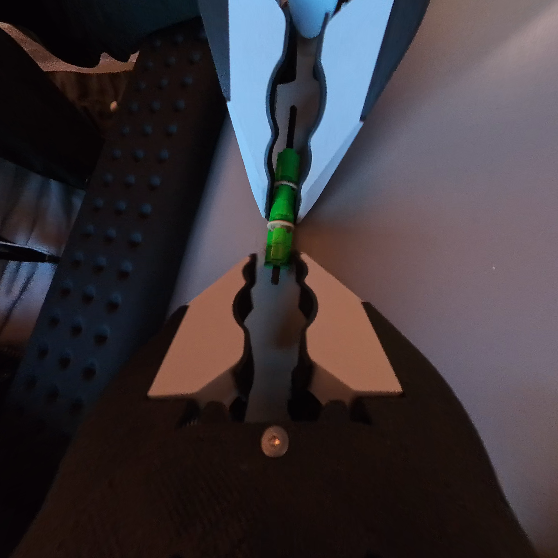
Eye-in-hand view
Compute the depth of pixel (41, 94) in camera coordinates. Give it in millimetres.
194 millimetres.

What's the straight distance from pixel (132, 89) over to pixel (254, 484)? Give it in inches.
10.8 inches.

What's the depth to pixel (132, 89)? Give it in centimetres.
19.6 centimetres.

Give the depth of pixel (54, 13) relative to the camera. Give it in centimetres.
21.7 centimetres.

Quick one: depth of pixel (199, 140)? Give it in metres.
0.175 metres.

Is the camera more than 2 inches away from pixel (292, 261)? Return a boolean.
True

